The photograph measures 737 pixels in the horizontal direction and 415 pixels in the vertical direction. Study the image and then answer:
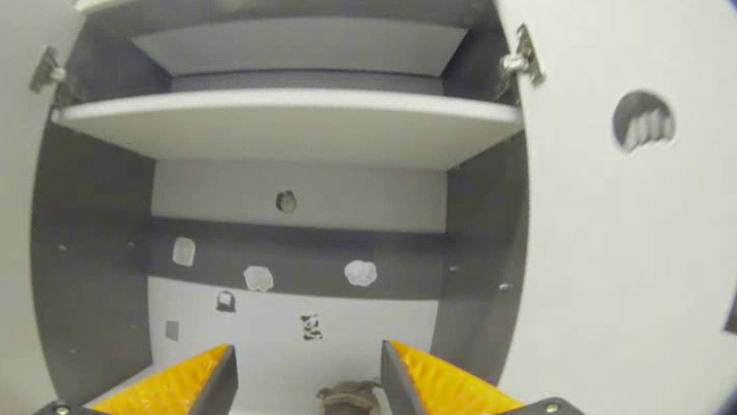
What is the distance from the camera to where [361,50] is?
42.9 centimetres

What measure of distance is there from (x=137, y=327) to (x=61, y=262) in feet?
0.776

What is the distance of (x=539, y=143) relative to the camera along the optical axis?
22.8 centimetres

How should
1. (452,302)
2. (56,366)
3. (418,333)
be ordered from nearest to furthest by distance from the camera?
(56,366)
(452,302)
(418,333)

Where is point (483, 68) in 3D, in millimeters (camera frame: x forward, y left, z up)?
(335, -139, 178)

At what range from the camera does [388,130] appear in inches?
12.43

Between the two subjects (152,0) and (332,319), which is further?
(332,319)

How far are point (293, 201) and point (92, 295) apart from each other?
1.151 feet

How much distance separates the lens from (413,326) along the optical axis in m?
0.515

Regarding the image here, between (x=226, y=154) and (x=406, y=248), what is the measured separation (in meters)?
0.323

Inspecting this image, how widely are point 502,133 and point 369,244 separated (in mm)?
298

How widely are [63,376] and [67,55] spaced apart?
1.456 ft

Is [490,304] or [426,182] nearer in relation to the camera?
[490,304]

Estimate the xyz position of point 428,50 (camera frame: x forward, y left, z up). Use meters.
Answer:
(0.417, -0.094, 0.248)

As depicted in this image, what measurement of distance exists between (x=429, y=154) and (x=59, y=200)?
1.508ft

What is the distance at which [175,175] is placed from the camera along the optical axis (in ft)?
1.631

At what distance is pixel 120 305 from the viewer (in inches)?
15.06

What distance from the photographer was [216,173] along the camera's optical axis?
0.506m

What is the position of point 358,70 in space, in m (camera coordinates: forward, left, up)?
(0.505, 0.008, 0.256)

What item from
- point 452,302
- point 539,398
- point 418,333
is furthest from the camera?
point 418,333

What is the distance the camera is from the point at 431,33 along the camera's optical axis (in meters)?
0.363

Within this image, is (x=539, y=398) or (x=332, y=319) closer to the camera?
(x=539, y=398)

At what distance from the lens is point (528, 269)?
0.236 m
